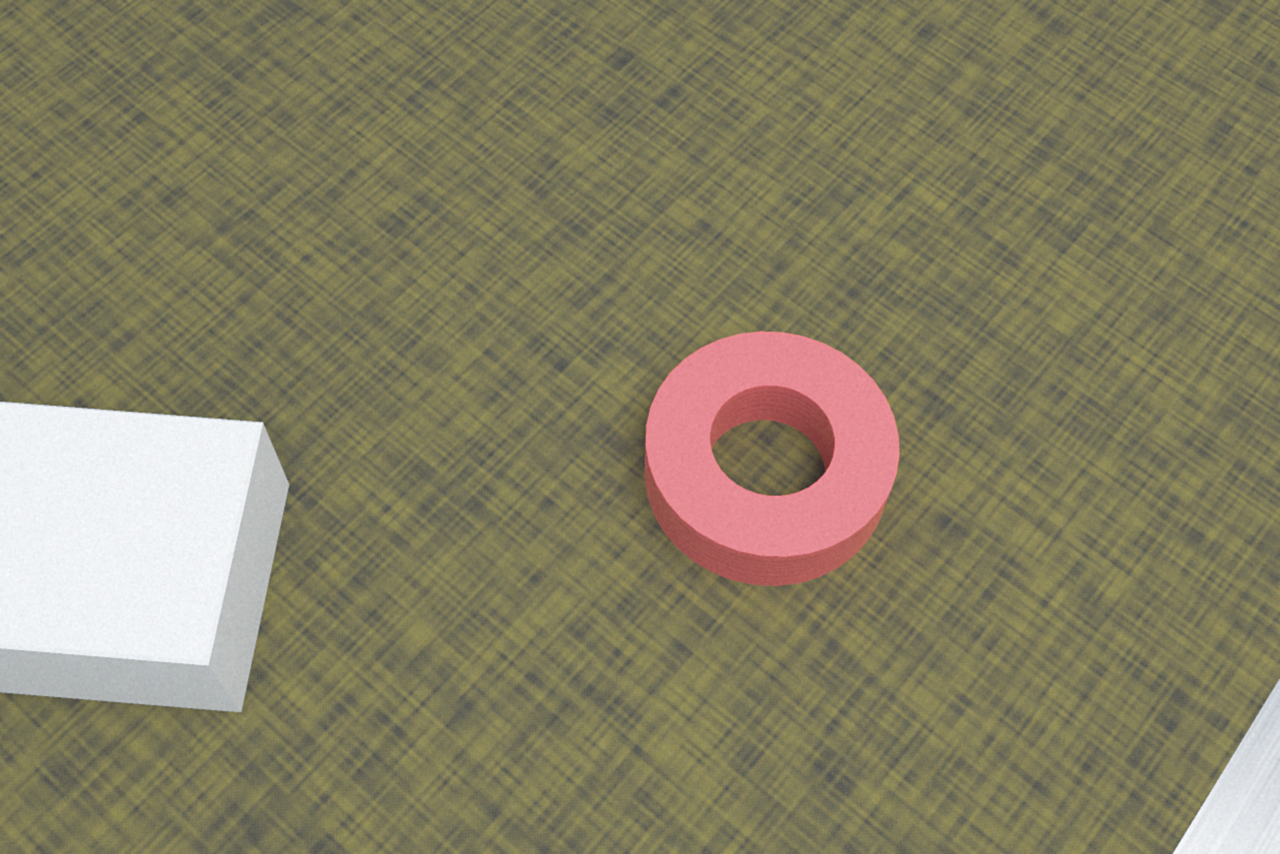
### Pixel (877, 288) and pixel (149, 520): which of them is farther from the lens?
Pixel (877, 288).

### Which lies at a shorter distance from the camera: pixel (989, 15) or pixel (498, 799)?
Pixel (498, 799).

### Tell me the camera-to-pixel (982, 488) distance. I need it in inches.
15.9 inches.

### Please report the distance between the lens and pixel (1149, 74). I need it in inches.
18.6 inches.

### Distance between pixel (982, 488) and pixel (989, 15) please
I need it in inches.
6.6 inches.

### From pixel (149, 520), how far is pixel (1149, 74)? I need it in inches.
12.8 inches.

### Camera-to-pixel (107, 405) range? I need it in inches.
16.2 inches.

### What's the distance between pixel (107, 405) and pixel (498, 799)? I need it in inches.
6.0 inches.

